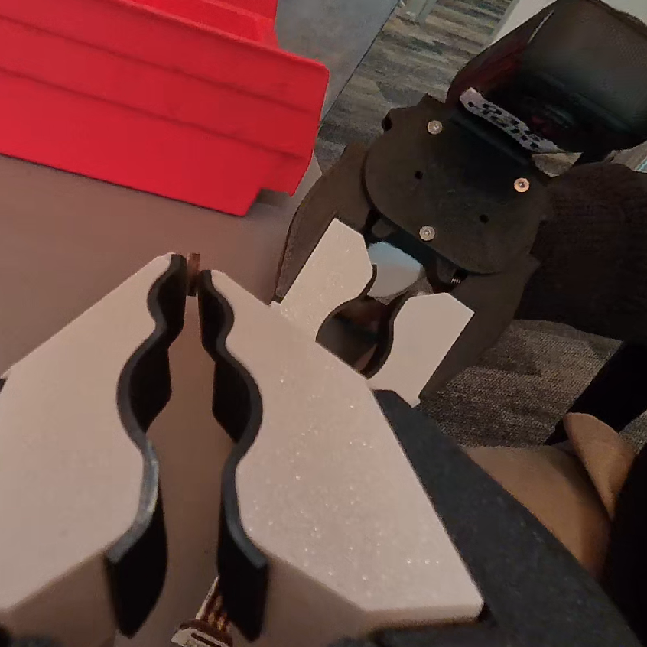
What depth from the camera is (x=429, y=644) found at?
65mm

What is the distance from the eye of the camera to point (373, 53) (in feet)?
10.374

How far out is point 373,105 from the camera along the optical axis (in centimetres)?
263.8

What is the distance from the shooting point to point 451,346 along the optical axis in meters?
0.253

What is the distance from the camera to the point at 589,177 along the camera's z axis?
392 mm

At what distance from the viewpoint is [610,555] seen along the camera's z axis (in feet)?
1.262

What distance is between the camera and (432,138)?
0.834 ft

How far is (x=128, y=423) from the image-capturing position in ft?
0.275

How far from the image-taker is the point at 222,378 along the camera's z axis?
10.3 centimetres
